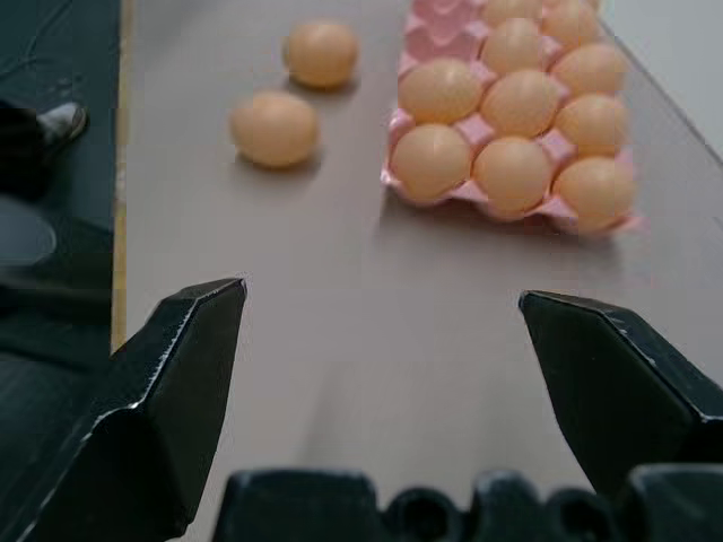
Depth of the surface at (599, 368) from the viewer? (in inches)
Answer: It's roughly 2.9 in from the lens.
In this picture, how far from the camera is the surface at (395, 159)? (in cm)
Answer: Somewhere near 23.1 cm.
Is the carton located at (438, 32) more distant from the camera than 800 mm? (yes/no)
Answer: no
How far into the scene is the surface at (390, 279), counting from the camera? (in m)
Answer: Its depth is about 0.222 m.
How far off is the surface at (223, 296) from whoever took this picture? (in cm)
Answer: About 8.4 cm.
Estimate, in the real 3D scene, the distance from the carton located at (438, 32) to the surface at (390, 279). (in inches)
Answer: roughly 8.2 in
